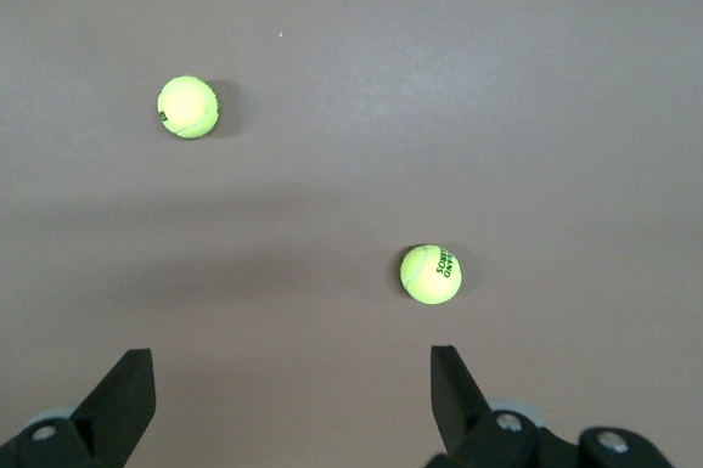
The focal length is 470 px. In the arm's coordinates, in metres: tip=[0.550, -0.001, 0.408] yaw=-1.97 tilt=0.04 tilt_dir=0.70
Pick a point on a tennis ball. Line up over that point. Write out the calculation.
Tennis ball: at (187, 102)
Going straight down, the gripper lands at: (324, 201)
Offset right in the picture ≈ -0.145 m
Offset up in the picture ≈ 0.116 m
Picture right, in the arm's axes = (cos(yaw), sin(yaw)) = (cos(-1.97), sin(-1.97)) = (-0.389, -0.921)
Picture up, in the arm's axes = (-sin(yaw), cos(yaw)) = (0.921, -0.389)
Move = offset right * picture right + offset up * picture up = -0.145 * (-0.389, -0.921) + 0.116 * (0.921, -0.389) = (0.163, 0.088) m
New position = tip + move = (0.550, -0.001) + (0.163, 0.088) = (0.713, 0.087) m
Length of the move = sqrt(0.163^2 + 0.088^2) = 0.185 m
Lined up before the move (within 0.02 m)? 0.185 >= 0.02, so no
